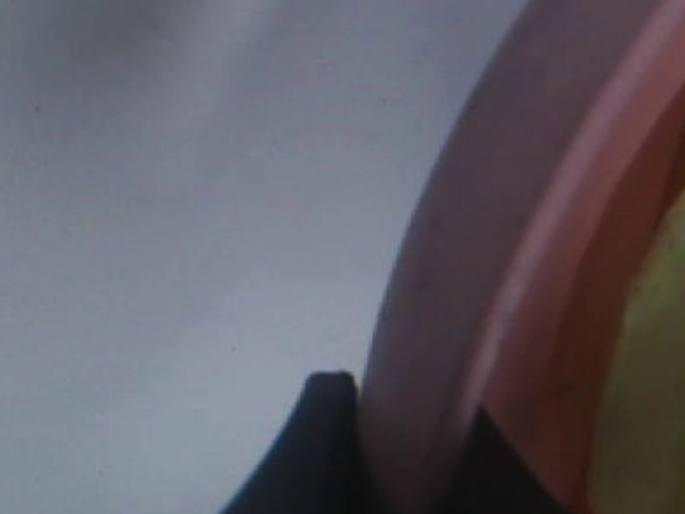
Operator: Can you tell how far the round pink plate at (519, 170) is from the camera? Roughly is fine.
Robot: 8 cm.
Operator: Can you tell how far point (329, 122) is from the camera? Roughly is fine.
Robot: 29 cm.
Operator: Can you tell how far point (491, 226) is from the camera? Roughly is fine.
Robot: 8 cm.
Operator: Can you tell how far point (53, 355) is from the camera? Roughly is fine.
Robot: 27 cm.
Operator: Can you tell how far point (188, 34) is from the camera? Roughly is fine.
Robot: 25 cm.
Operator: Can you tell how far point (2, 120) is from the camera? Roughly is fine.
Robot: 24 cm.
